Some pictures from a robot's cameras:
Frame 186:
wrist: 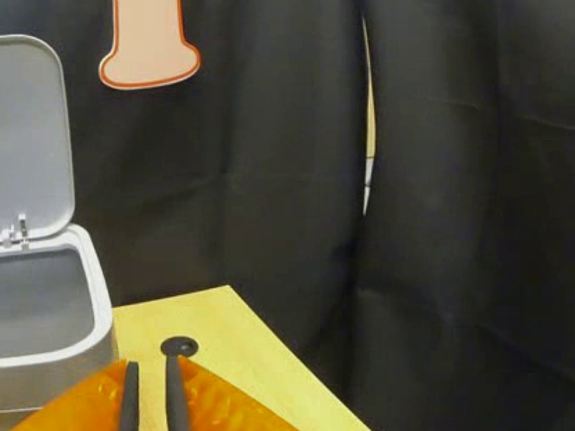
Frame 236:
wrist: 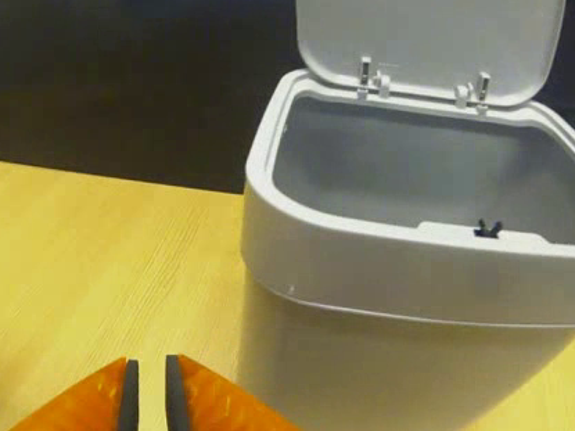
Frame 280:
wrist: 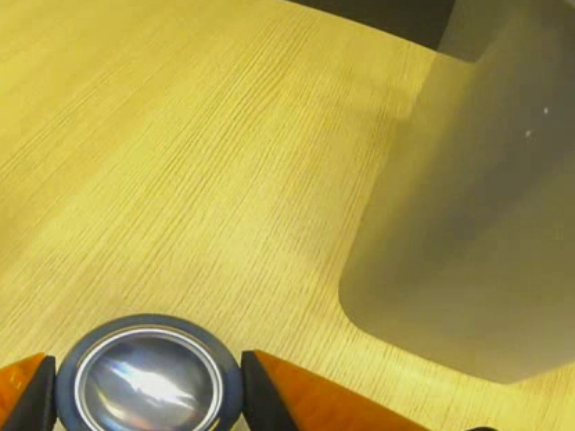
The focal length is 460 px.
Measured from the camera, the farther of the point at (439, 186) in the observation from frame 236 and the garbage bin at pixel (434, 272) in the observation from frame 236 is the point at (439, 186) in the observation from frame 236.
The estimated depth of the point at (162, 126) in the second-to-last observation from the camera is 58.2 cm.
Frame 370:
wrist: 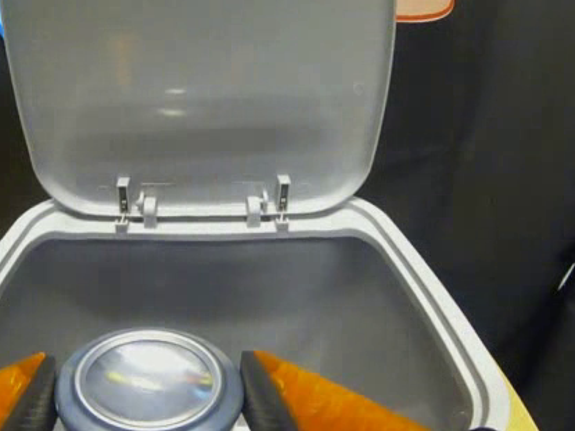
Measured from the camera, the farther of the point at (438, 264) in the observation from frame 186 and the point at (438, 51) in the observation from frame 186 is the point at (438, 264) in the observation from frame 186.
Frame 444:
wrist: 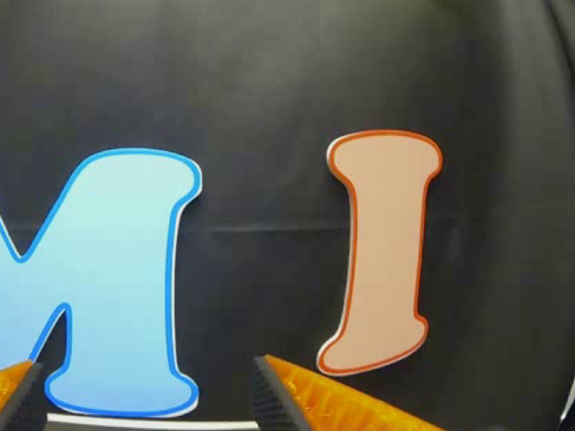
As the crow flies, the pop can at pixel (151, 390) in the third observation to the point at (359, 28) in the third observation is 48.9 cm.
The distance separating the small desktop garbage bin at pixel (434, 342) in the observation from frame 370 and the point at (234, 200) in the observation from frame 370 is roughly 14.4 cm.
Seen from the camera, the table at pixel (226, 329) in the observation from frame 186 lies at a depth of 67.1 cm.
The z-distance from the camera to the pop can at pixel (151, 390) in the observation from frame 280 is 12.1 cm.
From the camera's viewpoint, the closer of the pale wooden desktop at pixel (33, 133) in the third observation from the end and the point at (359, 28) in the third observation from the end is the pale wooden desktop at pixel (33, 133) in the third observation from the end.
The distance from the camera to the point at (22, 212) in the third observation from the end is 25.9 cm.
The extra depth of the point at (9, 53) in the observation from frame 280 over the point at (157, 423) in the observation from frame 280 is 22.7 cm.
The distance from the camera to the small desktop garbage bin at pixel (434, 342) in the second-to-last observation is 17.7 cm.
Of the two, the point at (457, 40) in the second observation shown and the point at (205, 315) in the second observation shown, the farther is the point at (205, 315) in the second observation shown.
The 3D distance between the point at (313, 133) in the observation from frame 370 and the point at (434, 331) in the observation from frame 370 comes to 13.0 cm.
